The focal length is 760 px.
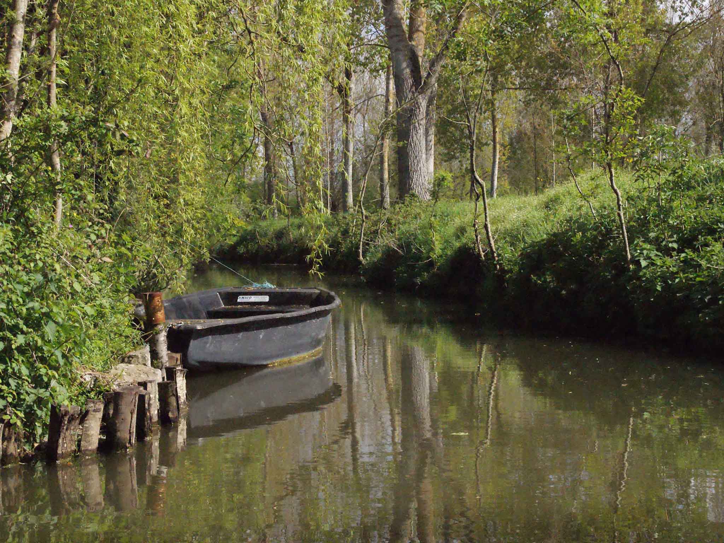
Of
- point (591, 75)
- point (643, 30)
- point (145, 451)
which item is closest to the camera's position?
point (145, 451)

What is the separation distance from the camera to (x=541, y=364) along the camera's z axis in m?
10.3

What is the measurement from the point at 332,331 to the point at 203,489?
8.80 metres

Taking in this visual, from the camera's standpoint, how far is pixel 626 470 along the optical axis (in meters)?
5.94

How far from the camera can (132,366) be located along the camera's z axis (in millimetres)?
7457

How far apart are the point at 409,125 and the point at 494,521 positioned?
18.1m

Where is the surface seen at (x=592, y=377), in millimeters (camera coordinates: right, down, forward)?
(2856, 1309, 9383)

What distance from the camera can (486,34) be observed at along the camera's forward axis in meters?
12.7

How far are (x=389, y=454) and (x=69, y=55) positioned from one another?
5520 mm

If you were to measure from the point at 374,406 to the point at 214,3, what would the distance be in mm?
4997

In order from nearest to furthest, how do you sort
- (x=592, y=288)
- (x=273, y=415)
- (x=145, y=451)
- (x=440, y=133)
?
(x=145, y=451), (x=273, y=415), (x=592, y=288), (x=440, y=133)

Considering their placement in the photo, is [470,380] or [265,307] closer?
[470,380]

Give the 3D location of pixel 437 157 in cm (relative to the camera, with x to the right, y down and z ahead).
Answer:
(445, -674, 4456)

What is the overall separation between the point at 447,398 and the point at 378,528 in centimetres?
376

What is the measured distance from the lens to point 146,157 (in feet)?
32.5

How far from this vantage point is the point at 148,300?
8.41 m

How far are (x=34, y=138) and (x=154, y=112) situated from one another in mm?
2770

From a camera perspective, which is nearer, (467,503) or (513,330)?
(467,503)

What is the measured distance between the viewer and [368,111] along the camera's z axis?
4428 centimetres

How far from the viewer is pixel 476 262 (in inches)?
668

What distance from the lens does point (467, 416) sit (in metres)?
7.74

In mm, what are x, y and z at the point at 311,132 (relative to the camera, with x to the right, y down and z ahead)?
(-590, -1634, 8867)

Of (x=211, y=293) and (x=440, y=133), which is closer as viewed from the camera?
(x=211, y=293)
